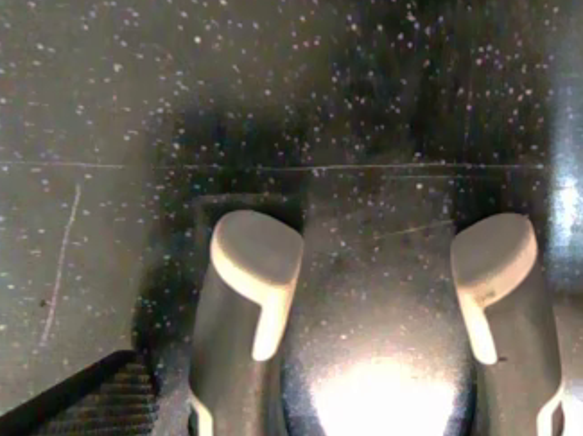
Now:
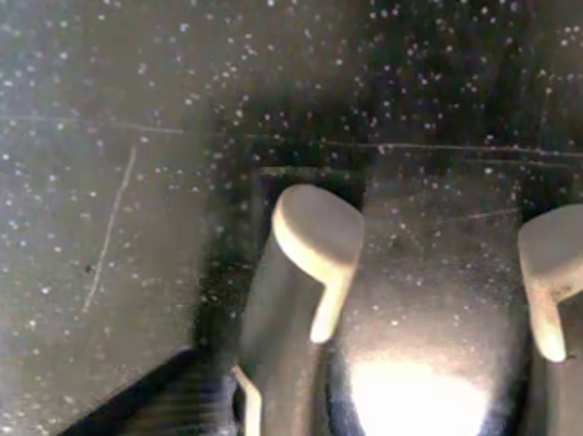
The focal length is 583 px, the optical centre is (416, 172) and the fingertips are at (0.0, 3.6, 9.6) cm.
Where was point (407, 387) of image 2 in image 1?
[364, 397]
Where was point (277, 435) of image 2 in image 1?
out of view
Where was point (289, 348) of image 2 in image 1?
[234, 368]
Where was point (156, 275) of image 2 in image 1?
[110, 305]
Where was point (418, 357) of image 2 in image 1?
[370, 368]
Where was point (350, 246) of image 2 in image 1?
[285, 268]
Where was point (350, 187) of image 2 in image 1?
[289, 210]
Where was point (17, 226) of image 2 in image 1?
out of view
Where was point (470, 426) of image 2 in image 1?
[428, 431]
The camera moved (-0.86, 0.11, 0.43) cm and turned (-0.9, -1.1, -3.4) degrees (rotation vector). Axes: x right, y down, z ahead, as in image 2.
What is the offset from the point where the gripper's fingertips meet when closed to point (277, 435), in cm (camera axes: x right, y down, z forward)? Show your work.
Match in image 1: out of view, so can't triangulate
Depth ≈ 8.3 cm
Right of the camera = (x - centre x) × depth / focal length = (277 - 416) × 8.3 / 583 = -2.0 cm
Down from the camera = (y - centre y) × depth / focal length = (435 - 172) × 8.3 / 583 = 3.7 cm
Offset = (right, down, depth) - fingertips = (-2.0, 3.7, 8.3) - (0.0, 3.6, 9.6) = (-2.0, 0.1, -1.3) cm
Is that point where the fingertips would close? yes
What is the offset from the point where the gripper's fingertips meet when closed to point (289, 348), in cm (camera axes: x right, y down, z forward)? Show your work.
Match in image 1: (234, 368)
Lens distortion: small
With the camera's turn undone = (234, 368) rotated by (0.9, 1.1, 3.4) degrees = (236, 346)
Shift in x = 236 - 289 = -53 px
Pixels from centre = 236 - 416 = -180 px
Depth = (focal length × move right - pixels from centre × move ahead) / shift = (583 × (-0.86) - (-180) × 0.43) / (-53) = (-501.38 - (-77.4)) / (-53) = -423.98 / (-53) = 8.0 cm
Right of the camera = (x - centre x) × depth / focal length = (289 - 416) × 8.0 / 583 = -1.7 cm
Down from the camera = (y - centre y) × depth / focal length = (348 - 172) × 8.0 / 583 = 2.4 cm
Offset = (right, down, depth) - fingertips = (-1.7, 2.4, 8.0) - (0.0, 3.6, 9.6) = (-1.7, -1.2, -1.6) cm
Is that point where the fingertips would close? maybe
